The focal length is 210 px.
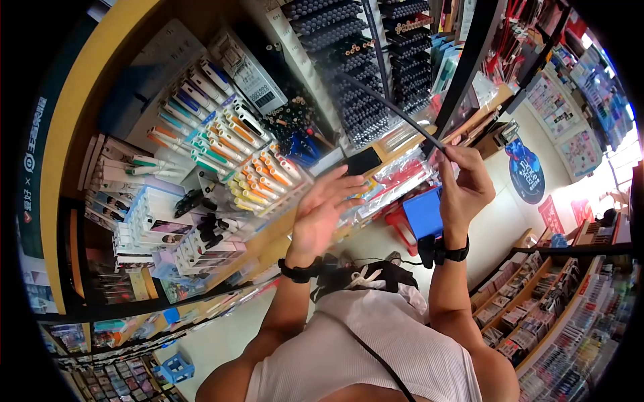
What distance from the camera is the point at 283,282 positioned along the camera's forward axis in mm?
378

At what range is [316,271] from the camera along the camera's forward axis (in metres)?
0.387

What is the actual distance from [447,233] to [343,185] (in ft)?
0.582

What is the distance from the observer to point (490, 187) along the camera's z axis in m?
0.205

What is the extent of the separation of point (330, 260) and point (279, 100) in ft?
0.985

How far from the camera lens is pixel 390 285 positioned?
1.639 ft

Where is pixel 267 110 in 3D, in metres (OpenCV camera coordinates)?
(-0.113, -0.177, 0.314)

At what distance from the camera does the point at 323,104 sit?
1.044 ft

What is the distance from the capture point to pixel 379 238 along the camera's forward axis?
1.459m

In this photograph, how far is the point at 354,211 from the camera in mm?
672

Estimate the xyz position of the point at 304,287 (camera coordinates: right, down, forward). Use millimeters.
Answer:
(-55, 144, 378)

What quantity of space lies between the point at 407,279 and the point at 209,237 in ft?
1.731

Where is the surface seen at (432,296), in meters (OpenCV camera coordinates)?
(0.207, 0.174, 0.369)

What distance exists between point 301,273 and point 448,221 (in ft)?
0.880

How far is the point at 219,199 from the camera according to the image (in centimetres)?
40.9

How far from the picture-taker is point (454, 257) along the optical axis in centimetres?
28.9
